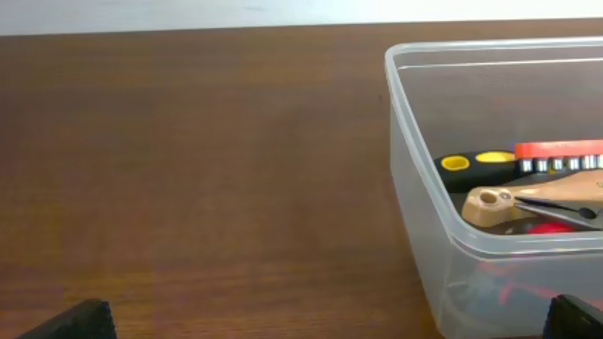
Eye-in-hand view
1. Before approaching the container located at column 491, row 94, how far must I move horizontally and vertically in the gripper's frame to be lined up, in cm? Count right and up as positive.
12.0, -3.4
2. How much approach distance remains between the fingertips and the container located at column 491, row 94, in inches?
10.3
